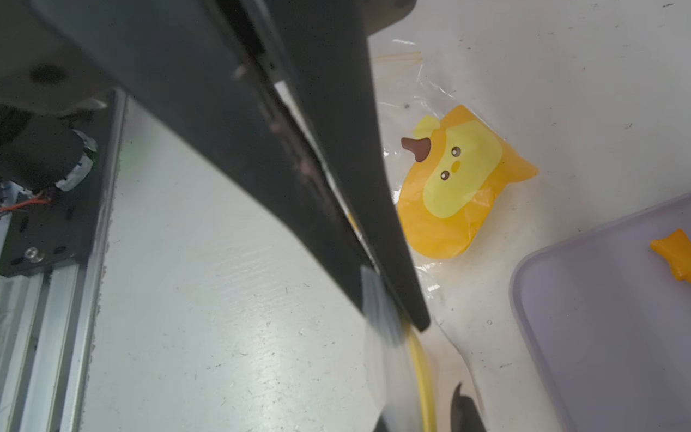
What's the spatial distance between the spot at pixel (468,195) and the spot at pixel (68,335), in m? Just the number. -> 0.335
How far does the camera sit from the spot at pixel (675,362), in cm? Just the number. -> 22.9
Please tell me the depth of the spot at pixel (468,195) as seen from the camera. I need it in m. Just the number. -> 0.262
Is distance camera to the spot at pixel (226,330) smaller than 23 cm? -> No.
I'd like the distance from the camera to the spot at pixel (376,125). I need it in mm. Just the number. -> 74
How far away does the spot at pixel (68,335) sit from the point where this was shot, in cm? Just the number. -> 32.9
